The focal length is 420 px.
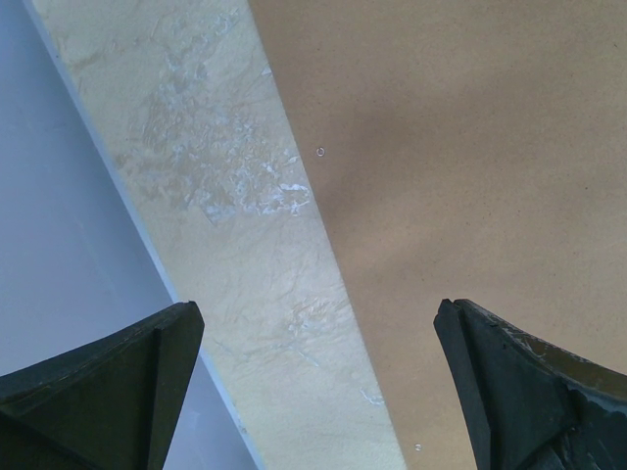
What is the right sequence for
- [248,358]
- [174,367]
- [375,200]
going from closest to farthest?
[174,367]
[375,200]
[248,358]

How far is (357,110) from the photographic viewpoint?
228mm

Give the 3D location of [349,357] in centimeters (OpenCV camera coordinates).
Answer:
(2.4, 8.0, 27.3)

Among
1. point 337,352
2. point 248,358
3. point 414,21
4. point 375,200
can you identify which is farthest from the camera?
point 248,358

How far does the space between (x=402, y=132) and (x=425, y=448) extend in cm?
20.6

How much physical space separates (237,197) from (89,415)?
0.619 feet

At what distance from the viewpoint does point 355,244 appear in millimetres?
250

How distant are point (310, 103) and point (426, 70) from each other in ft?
0.213

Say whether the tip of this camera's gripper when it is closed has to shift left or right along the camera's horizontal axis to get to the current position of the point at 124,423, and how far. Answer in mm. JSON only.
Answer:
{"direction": "left", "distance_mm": 47}

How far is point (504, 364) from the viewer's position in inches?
3.91

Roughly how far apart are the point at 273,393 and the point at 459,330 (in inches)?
7.83

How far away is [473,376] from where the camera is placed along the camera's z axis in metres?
0.121

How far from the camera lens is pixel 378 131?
0.227 m

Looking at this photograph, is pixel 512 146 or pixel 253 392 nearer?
pixel 512 146

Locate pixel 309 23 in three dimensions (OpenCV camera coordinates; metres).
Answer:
(-0.002, -0.112, 0.223)

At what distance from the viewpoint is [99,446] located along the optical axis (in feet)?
0.297

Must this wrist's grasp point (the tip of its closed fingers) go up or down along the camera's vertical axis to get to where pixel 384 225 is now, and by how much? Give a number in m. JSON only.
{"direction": "up", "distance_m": 0.032}

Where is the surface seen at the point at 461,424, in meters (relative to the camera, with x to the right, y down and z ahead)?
(0.095, 0.121, 0.260)

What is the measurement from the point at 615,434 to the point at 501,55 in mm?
189

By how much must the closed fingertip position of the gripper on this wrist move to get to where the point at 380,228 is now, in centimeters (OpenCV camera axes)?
(3.5, -3.0, 9.4)

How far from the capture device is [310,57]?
22.8 centimetres

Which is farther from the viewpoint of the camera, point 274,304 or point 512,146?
point 274,304

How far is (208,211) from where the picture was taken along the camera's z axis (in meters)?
0.276

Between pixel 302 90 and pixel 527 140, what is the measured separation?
0.122 meters

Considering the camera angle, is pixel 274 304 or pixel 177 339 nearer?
pixel 177 339

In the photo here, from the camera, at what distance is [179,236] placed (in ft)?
0.947

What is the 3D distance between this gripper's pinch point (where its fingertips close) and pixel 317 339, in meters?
0.135
